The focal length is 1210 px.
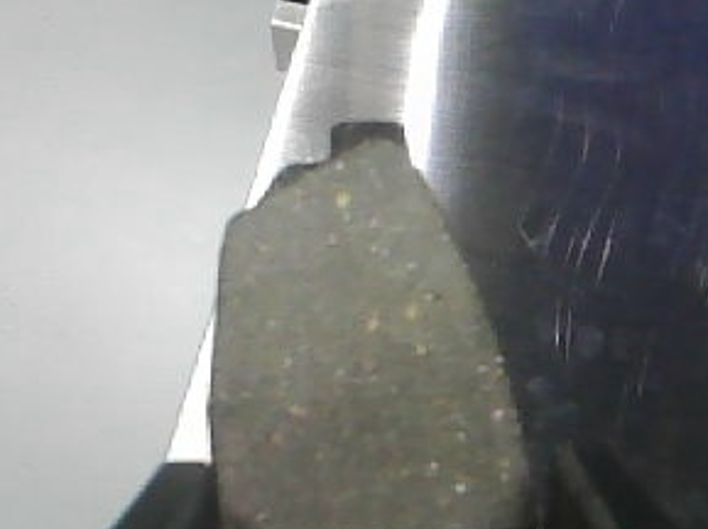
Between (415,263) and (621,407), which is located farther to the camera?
(621,407)

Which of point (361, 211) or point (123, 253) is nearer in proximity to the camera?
point (361, 211)

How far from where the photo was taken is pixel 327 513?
0.118 m

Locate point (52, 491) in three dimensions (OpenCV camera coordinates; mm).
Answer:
(-275, 207, 1118)

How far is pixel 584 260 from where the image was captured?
1.038 feet

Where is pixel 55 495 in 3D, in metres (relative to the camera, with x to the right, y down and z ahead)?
(-0.272, 0.211, 1.116)

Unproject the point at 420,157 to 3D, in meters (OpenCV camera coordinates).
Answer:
(0.019, -0.030, 0.335)

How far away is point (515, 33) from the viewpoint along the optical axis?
355 millimetres

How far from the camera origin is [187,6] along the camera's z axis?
1384 millimetres

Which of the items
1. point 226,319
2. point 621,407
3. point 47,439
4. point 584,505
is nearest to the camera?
point 584,505

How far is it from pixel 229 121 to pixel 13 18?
288 millimetres

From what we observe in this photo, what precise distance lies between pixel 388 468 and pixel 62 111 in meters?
1.250

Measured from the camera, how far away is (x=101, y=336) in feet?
3.923

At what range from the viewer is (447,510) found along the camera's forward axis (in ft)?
0.387

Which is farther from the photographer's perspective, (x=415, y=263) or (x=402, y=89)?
(x=402, y=89)

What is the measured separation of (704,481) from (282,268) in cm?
18.1

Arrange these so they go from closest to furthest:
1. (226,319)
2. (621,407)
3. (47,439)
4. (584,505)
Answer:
(584,505)
(226,319)
(621,407)
(47,439)

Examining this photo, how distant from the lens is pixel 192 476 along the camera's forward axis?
0.361 feet

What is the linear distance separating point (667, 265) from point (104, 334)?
94.2 cm

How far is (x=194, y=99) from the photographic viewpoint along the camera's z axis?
132.2 cm

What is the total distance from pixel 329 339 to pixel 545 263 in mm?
190

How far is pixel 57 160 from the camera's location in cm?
128.7

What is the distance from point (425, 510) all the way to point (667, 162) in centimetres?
23.3
